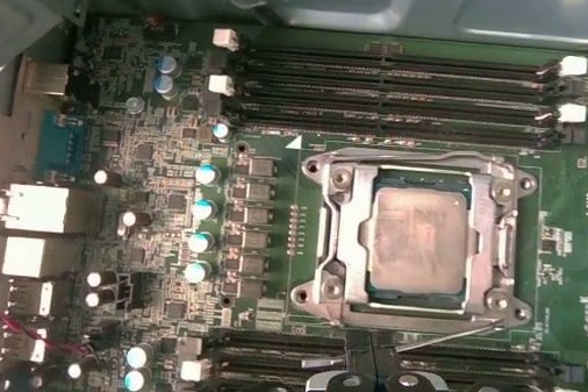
Q: Could you tell me whether the cpu at pixel (418, 246) would fit into a gap 20mm wide? (yes/no)
A: No
